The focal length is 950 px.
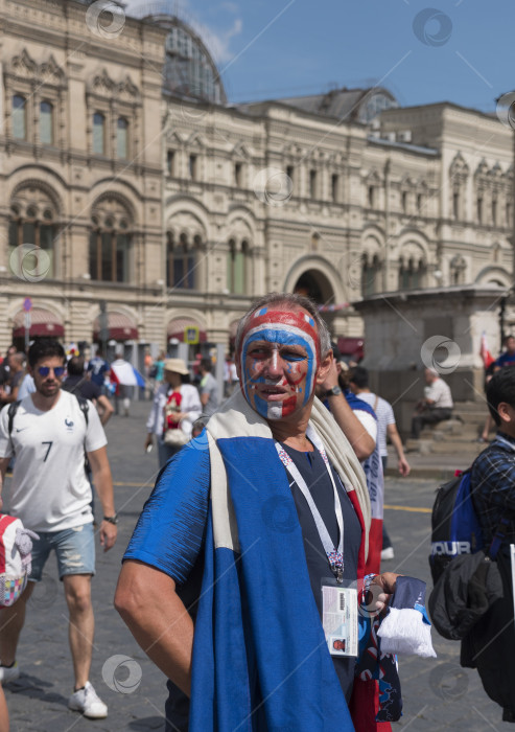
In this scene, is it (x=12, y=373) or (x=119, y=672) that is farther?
(x=12, y=373)

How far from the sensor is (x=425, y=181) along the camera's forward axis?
54188 mm

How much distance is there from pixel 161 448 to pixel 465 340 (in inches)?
339

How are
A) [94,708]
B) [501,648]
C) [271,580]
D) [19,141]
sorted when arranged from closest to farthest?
[271,580]
[501,648]
[94,708]
[19,141]

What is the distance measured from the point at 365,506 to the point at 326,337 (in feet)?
1.45

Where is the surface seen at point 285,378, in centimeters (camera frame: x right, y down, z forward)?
(7, 3, 220)

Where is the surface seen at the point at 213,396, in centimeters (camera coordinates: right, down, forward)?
(-58, 41, 1255)

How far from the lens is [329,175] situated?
162ft

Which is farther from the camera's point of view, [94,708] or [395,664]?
[94,708]

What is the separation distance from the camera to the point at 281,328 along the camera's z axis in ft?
7.29

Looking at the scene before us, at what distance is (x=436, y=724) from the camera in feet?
14.3

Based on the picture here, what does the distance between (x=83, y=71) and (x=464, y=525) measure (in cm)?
3786

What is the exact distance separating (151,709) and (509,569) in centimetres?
217

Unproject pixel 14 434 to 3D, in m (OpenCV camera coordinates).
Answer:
(-1.22, 0.34, 4.79)

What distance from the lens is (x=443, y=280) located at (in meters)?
56.1

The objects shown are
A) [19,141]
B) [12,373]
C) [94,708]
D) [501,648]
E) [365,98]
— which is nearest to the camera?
[501,648]

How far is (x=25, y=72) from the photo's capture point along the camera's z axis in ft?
119

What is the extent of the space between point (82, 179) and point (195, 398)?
31.2m

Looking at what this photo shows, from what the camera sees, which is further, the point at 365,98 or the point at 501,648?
the point at 365,98

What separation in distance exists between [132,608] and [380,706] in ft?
2.35

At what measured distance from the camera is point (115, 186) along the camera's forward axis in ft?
131

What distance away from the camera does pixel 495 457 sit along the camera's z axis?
335cm

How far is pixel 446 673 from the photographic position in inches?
193
